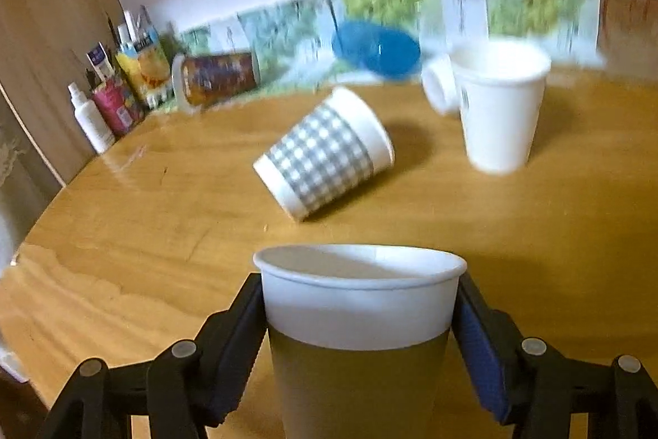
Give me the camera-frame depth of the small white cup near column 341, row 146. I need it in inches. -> 9.0 inches
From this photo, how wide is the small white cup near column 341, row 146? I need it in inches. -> 2.3 inches
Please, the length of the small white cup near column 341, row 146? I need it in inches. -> 3.4 inches
